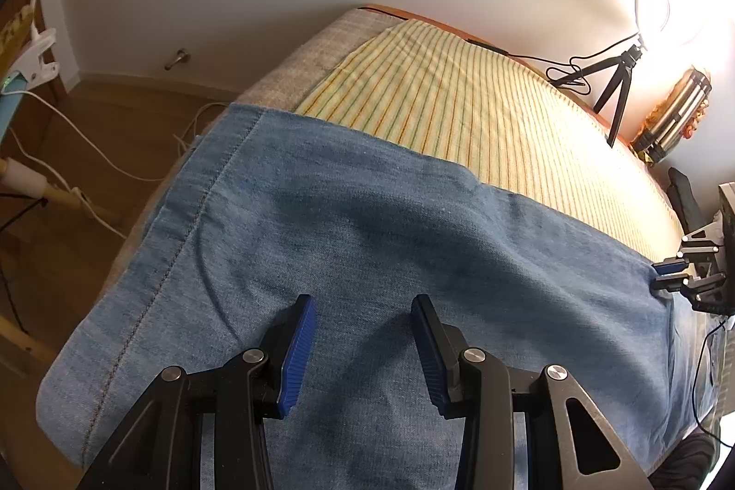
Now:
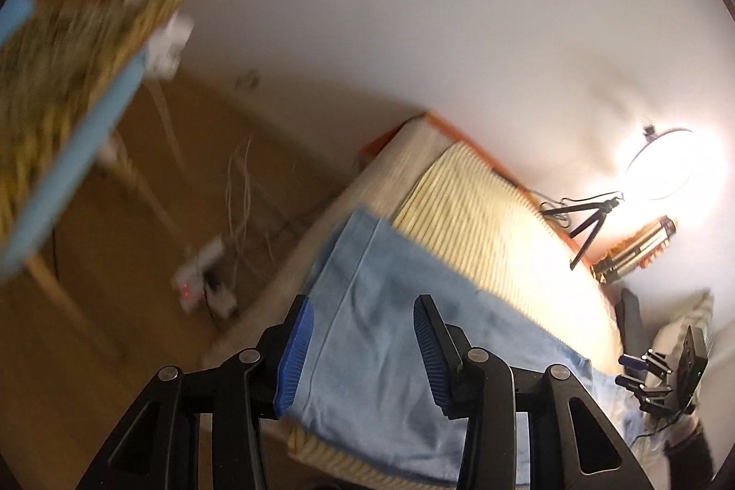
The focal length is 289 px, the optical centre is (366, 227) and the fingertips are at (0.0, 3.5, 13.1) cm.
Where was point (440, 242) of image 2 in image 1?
[391, 119]
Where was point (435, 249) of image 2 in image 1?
[383, 128]
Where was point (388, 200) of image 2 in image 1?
[292, 87]
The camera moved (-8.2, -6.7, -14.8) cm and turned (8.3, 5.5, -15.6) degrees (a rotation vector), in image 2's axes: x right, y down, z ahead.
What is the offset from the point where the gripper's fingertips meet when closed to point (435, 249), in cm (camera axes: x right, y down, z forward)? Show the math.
Match in image 1: (383, 128)
Lens distortion: small
With the camera's turn undone = (383, 128) rotated by (-8.3, -5.5, 15.6) degrees = (375, 177)
Disparity in y = 177 - 249 = -72 px
Pixels from centre = 177 - 227 = -50 px
Depth = (focal length * move down - pixels from centre * move ahead) / disparity = (289 * (-6.7) - (-50) * (-14.8)) / (-72) = (-1936.3 - 740) / (-72) = -2676.3 / (-72) = 37.2 cm
Right of the camera ≈ 9.1 cm
Down from the camera ≈ 2.9 cm
From the fingertips = (right, down, depth) - fingertips = (9.1, 2.9, 37.2) - (0.0, 3.5, 13.1) = (9.1, -0.6, 24.1) cm
If I closed now, would that point be between the fingertips? no
